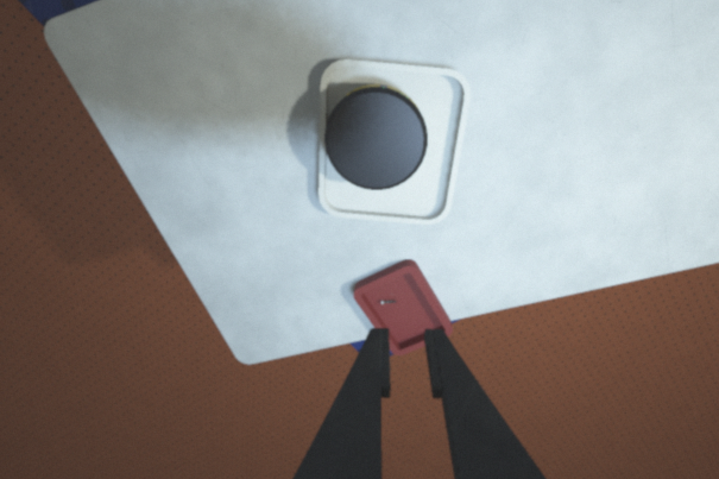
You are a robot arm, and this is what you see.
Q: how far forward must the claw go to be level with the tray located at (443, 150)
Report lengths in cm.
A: 24 cm
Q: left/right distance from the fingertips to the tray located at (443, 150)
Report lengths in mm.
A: Right 49 mm
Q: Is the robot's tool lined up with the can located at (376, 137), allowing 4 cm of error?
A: Yes
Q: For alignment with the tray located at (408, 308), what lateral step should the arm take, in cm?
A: Right 2 cm
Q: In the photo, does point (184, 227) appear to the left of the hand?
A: Yes
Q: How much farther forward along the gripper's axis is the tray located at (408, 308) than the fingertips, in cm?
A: 23 cm
